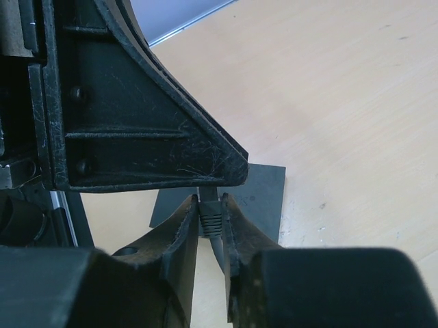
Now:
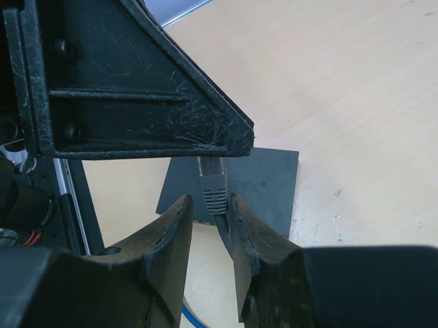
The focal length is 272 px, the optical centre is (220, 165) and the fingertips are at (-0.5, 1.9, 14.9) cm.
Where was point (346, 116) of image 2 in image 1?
[330, 132]
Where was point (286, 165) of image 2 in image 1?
[274, 180]
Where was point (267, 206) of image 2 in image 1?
[256, 219]
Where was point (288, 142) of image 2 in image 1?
[276, 157]
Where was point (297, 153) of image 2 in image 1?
[284, 168]
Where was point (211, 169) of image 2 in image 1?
[209, 197]
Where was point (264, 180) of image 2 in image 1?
[253, 195]
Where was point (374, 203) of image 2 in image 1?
[356, 215]
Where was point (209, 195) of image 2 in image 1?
[206, 220]
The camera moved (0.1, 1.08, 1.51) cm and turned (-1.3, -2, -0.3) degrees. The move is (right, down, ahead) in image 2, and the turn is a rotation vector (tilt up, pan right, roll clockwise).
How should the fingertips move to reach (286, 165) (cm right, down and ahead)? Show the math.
Same point in image 1: (274, 180)
Lens distortion: small
With the camera's turn undone = (274, 180) rotated by (1.3, 2, 0.3) degrees = (284, 174)
Parallax in y = 174 - 165 = 9 px, too small to triangulate
Estimated depth ≈ 31.0 cm
Right of the camera = (x - centre x) × depth / focal length = (286 - 220) × 31.0 / 272 = 7.5 cm
Down from the camera = (y - centre y) × depth / focal length = (165 - 165) × 31.0 / 272 = 0.0 cm
From the fingertips = (right, down, depth) - fingertips = (7.5, 0.0, 31.0) - (-0.5, 1.9, 14.9) = (8.0, -1.9, 16.1) cm
Between the fingers? no
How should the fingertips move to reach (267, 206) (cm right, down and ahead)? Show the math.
Same point in image 1: (256, 219)
Lens distortion: small
With the camera's turn undone = (256, 219) rotated by (1.3, 2, 0.3) degrees = (265, 213)
Parallax in y = 213 - 206 = 7 px, too small to triangulate
Estimated depth ≈ 29.9 cm
Right of the camera = (x - centre x) × depth / focal length = (267 - 220) × 29.9 / 272 = 5.2 cm
Down from the camera = (y - centre y) × depth / focal length = (206 - 165) × 29.9 / 272 = 4.5 cm
From the fingertips = (right, down, depth) - fingertips = (5.2, 4.5, 29.9) - (-0.5, 1.9, 14.9) = (5.7, 2.6, 15.0) cm
Between the fingers? no
